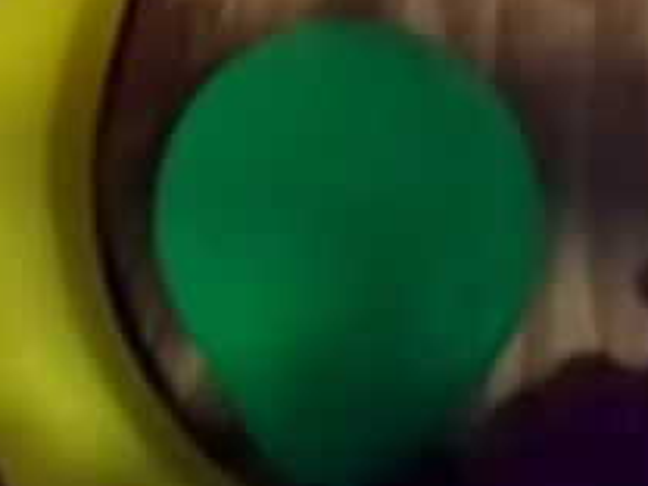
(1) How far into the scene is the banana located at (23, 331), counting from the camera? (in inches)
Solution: 8.2 in
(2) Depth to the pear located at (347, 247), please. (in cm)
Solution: 19.0 cm
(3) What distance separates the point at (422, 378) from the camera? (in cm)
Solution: 19.3 cm
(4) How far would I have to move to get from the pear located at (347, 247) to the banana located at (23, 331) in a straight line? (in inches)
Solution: 2.4 in
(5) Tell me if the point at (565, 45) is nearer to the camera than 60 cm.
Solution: Yes
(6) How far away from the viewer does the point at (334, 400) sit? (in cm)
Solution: 19.6 cm
